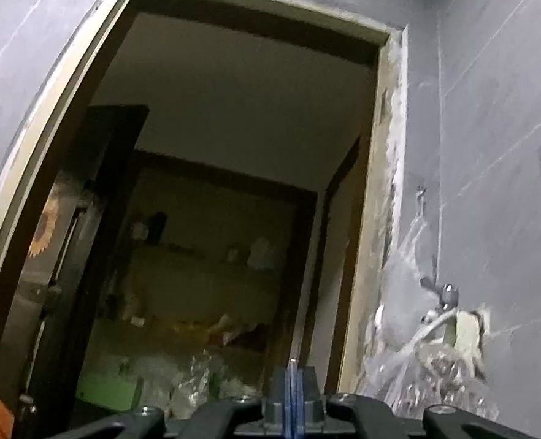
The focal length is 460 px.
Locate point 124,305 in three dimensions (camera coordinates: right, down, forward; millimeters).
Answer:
(-649, 367, 1917)

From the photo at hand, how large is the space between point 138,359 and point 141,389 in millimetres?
133

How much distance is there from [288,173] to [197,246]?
1.803 feet

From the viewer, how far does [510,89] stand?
70.7 cm

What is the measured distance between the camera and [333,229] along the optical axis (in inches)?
75.87

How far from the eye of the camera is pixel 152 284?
199.0cm

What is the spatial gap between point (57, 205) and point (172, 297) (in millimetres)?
681

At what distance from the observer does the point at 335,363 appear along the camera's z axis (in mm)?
830

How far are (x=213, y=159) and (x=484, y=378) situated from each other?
1.776 m

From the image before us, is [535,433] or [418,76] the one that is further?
[418,76]

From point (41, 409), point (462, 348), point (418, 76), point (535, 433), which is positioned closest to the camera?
point (535, 433)

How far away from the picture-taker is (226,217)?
2.204 m

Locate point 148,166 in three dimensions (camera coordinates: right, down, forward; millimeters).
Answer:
(-601, -269, 2194)

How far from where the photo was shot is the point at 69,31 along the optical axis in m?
0.933

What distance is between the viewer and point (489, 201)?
0.702 m

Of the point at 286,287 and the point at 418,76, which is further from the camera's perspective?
the point at 286,287

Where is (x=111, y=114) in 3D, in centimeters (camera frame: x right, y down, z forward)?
(-63.7, -43.3, 173.1)

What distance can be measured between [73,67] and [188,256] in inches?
50.17

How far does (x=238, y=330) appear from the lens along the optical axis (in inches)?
77.49

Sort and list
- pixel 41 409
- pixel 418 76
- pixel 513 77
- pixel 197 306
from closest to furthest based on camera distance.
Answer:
1. pixel 513 77
2. pixel 418 76
3. pixel 41 409
4. pixel 197 306

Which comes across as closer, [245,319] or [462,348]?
[462,348]

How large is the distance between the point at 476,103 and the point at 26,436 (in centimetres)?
159.3

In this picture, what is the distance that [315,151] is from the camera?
1.996m
